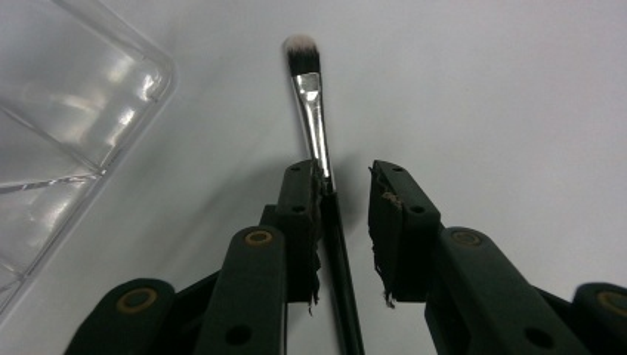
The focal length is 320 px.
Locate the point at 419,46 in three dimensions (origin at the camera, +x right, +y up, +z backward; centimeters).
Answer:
(3.7, 4.7, -11.3)

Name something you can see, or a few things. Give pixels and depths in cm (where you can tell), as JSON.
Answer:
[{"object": "makeup brush", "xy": [315, 120], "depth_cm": 11.0}, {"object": "clear organizer", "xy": [65, 111]}]

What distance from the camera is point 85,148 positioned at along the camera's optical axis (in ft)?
0.337

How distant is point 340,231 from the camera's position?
0.371 ft

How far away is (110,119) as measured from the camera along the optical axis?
0.103 meters

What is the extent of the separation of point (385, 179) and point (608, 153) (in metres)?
0.105

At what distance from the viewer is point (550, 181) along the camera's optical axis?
0.409ft

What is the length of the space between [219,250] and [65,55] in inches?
3.08

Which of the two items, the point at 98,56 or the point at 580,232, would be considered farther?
the point at 580,232

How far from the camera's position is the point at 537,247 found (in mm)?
127

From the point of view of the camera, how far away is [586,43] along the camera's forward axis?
4.74 inches

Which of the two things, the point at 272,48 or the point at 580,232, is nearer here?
the point at 272,48

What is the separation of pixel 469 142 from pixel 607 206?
0.066m

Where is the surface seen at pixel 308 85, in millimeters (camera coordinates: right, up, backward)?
(-2, 31, -108)

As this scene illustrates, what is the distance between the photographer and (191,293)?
0.063 meters

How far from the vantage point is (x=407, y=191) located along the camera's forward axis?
80 mm

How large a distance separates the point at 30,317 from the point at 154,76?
0.091 m
